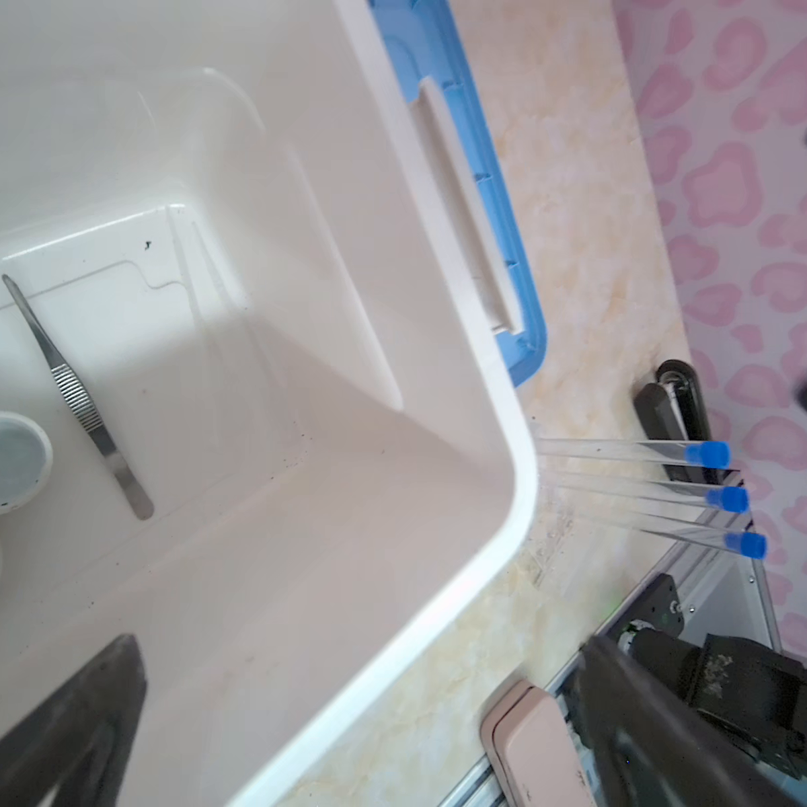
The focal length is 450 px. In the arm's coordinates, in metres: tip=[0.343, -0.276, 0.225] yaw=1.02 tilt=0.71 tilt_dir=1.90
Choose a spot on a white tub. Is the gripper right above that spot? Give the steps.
White tub: pixel (295, 222)
Going straight down, the gripper lands at: (187, 511)
Gap right in the image ≈ 0.029 m
Gap up in the image ≈ 0.138 m
Image right, in the arm's axes = (cos(yaw), sin(yaw)) = (cos(1.02), sin(1.02)) = (0.523, 0.852)
Image up, in the arm's axes = (-sin(yaw), cos(yaw)) = (-0.852, 0.523)
Move = gap right * image right + gap up * image up = 0.029 * (0.523, 0.852) + 0.138 * (-0.852, 0.523) = (-0.102, 0.097) m
New position = tip + move = (0.343, -0.276) + (-0.102, 0.097) = (0.241, -0.179) m
Distance to move = sqrt((-0.102)^2 + 0.097^2) = 0.141 m
Lined up (within 0.02 m)? 0.141 >= 0.02, so no
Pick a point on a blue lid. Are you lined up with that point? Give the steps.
Blue lid: pixel (403, 26)
Going straight down, the gripper lands at: (187, 511)
Gap right in the image ≈ 0.157 m
Gap up in the image ≈ 0.352 m
Image right, in the arm's axes = (cos(yaw), sin(yaw)) = (cos(1.02), sin(1.02)) = (0.523, 0.852)
Image up, in the arm's axes = (-sin(yaw), cos(yaw)) = (-0.852, 0.523)
Move = gap right * image right + gap up * image up = 0.157 * (0.523, 0.852) + 0.352 * (-0.852, 0.523) = (-0.218, 0.318) m
New position = tip + move = (0.343, -0.276) + (-0.218, 0.318) = (0.125, 0.042) m
Distance to move = sqrt((-0.218)^2 + 0.318^2) = 0.386 m
Lined up (within 0.02 m)? 0.386 >= 0.02, so no
